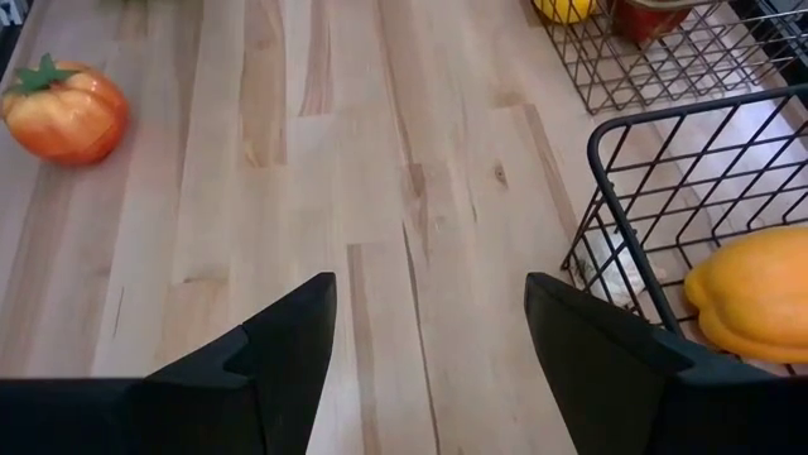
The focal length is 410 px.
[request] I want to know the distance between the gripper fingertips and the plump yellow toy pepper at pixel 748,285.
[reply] 8.5in
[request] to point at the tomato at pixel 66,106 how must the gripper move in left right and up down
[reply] left by 10.3in, then up by 1.2in
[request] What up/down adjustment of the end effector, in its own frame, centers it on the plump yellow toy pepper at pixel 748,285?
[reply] down by 2.2in
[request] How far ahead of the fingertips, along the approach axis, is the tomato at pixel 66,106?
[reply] 8.6in
